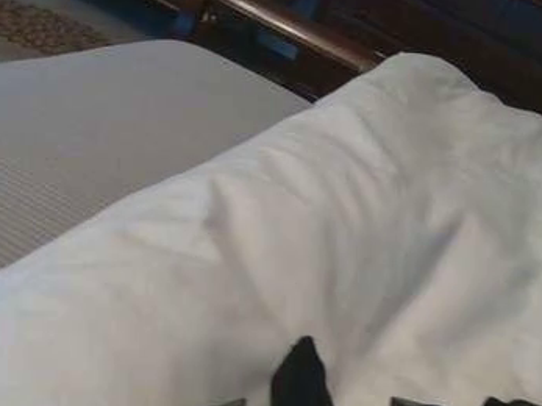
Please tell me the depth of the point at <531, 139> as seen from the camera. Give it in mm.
1026mm
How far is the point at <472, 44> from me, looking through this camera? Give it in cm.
268.7cm
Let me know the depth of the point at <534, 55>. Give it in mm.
2622mm
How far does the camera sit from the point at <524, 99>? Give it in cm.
267.9cm
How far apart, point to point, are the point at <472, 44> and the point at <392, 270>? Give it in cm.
252.2cm
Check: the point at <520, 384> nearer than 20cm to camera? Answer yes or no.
no
